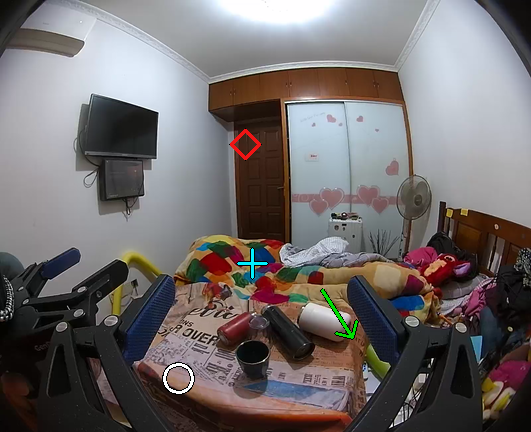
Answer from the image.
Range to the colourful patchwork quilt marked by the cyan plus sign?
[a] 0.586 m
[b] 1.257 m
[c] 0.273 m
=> [b] 1.257 m
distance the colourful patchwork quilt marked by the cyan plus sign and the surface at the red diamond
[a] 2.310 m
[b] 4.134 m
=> [a] 2.310 m
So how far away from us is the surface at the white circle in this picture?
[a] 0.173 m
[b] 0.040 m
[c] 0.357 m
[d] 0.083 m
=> [c] 0.357 m
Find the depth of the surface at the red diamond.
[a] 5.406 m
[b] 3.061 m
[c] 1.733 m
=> [b] 3.061 m
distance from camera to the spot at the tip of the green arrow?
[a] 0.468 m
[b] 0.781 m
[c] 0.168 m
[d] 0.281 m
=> [a] 0.468 m
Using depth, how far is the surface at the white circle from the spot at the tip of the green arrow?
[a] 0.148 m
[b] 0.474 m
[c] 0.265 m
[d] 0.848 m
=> [b] 0.474 m
